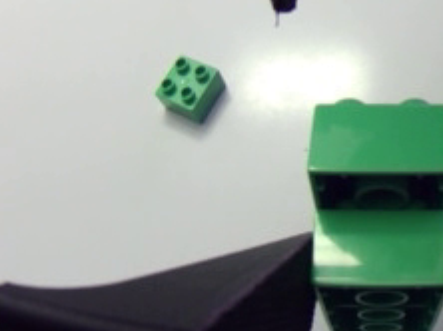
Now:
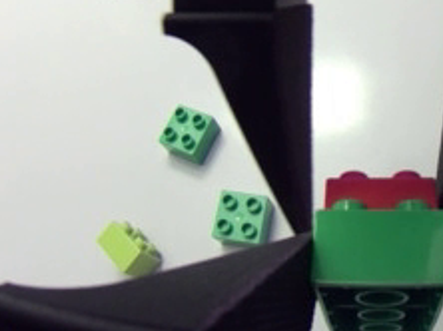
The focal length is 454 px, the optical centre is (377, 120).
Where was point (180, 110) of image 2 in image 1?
[181, 61]
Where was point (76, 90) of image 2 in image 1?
[70, 41]
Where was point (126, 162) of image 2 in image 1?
[118, 119]
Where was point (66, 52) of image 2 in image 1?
[63, 2]
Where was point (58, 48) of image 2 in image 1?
out of view
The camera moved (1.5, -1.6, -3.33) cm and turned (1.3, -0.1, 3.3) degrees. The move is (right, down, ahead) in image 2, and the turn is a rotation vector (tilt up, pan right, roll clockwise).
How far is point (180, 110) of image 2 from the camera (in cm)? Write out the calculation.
In image 1: (181, 61)
Lens distortion: too large to triangulate
Depth ≈ 29.9 cm
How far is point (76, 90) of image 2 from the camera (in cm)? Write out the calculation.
In image 1: (70, 41)
Lens distortion: too large to triangulate
Depth ≈ 33.2 cm
